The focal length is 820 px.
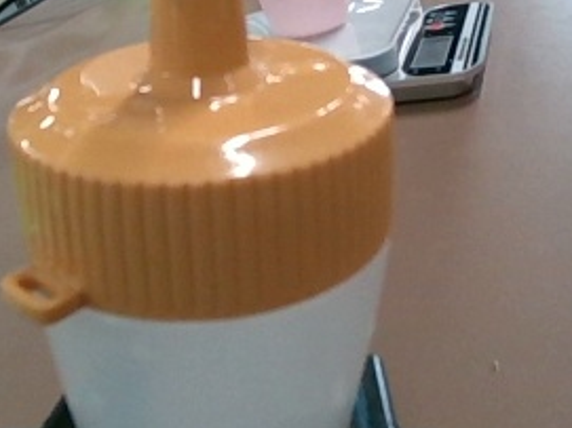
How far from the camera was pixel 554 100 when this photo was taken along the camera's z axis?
1.521ft

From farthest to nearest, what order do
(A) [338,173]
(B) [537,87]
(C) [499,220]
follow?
1. (B) [537,87]
2. (C) [499,220]
3. (A) [338,173]

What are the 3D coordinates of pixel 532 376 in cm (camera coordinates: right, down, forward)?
(8.3, 5.4, 28.3)

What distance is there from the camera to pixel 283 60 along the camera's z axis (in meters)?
0.101

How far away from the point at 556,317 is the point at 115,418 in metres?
0.234

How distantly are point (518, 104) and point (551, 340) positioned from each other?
0.210 metres

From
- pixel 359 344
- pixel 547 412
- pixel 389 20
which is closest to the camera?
pixel 359 344

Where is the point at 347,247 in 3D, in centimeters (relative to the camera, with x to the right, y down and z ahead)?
(0.7, 0.4, 9.3)

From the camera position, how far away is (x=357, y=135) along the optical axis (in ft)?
0.296

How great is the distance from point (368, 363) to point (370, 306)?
0.185 feet

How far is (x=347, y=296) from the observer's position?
9.7 cm

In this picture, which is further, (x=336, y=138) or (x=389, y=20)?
(x=389, y=20)

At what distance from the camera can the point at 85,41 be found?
33.59 inches

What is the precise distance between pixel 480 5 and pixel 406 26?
0.232 ft

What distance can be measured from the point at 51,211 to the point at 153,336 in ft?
0.058

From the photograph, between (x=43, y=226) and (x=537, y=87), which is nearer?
(x=43, y=226)

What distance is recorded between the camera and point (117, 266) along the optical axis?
88 mm

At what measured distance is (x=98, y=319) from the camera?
0.093m

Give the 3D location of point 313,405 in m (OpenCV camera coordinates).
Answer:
(0.003, 0.024, 0.107)

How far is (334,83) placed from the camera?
0.319 feet

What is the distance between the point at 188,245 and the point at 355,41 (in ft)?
1.513

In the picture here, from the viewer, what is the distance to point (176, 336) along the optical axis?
0.301 feet

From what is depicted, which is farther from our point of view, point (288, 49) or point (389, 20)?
point (389, 20)
